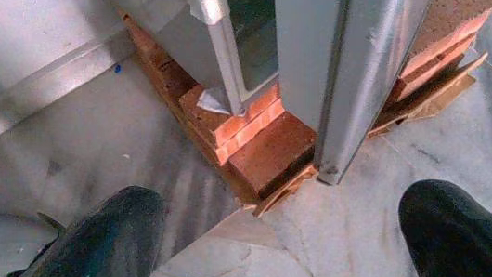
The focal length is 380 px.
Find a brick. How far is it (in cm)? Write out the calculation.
Location: (281, 150)
Edges: (258, 133), (293, 174)
Size in the image = √((293 - 258)² + (174 - 133)²) = 54 px
True size ≈ 10.3 cm
Depth = focal length · true size / size in the image = 380 · 10.3 / 54 = 72.5 cm
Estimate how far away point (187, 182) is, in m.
0.78
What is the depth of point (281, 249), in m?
0.72
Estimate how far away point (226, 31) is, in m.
0.39
